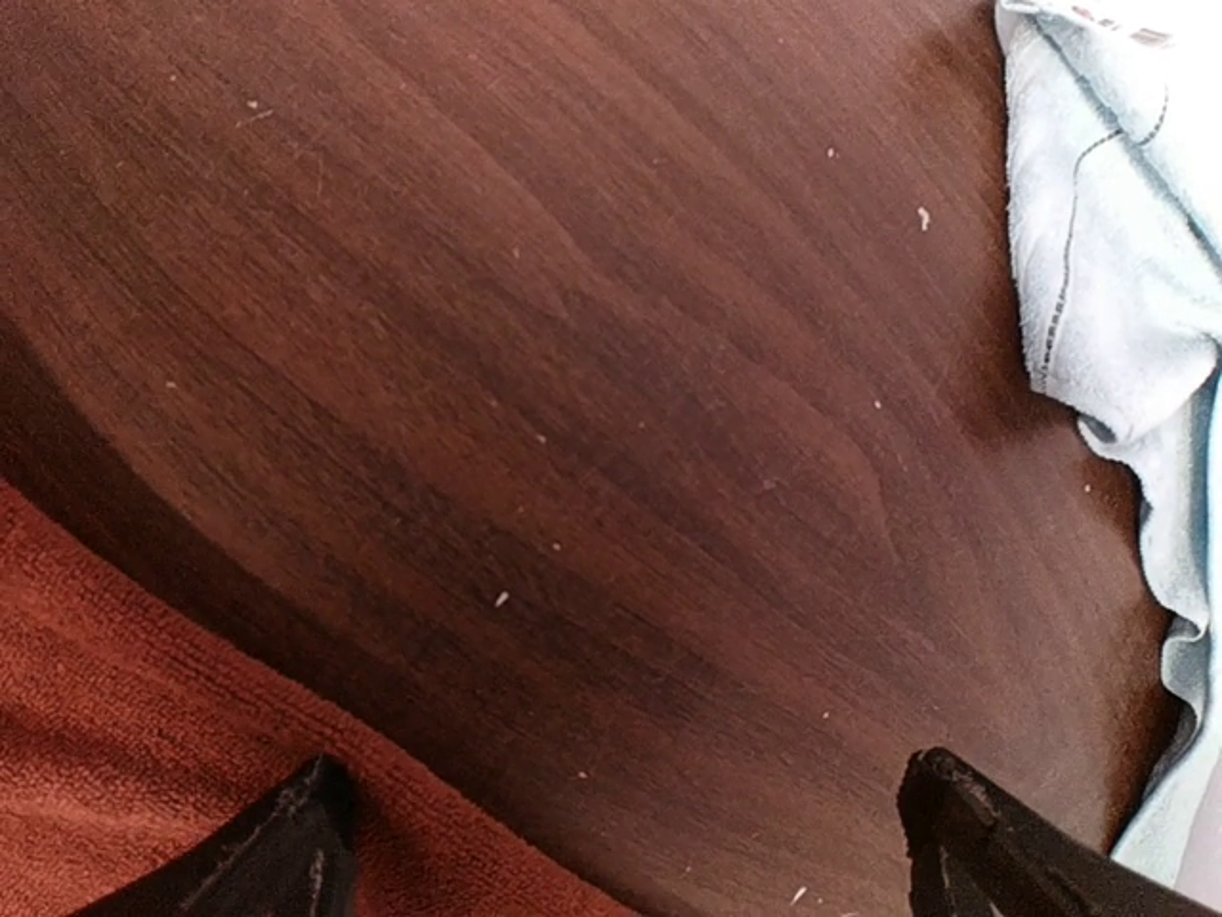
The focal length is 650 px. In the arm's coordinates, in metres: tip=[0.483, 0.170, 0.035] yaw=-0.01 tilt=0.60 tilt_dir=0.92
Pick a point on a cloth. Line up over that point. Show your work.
Cloth: pixel (142, 730)
Going straight down, the gripper lands at: (590, 757)
Error right in the picture ~ -0.076 m
Error up in the picture ~ 0.013 m
Picture right, in the arm's axes = (cos(yaw), sin(yaw)) = (cos(-0.01), sin(-0.01)) = (1.000, -0.010)
Picture up, in the arm's axes = (-sin(yaw), cos(yaw)) = (0.010, 1.000)
Move = error right * picture right + error up * picture up = -0.076 * (1.000, -0.010) + 0.013 * (0.010, 1.000) = (-0.076, 0.014) m
Target = tip + move = (0.483, 0.170) + (-0.076, 0.014) = (0.407, 0.184) m
Length of the move = sqrt((-0.076)**2 + 0.014**2) = 0.077 m
Lined up to begin with (within 0.02 m)? 0.077 >= 0.02, so no
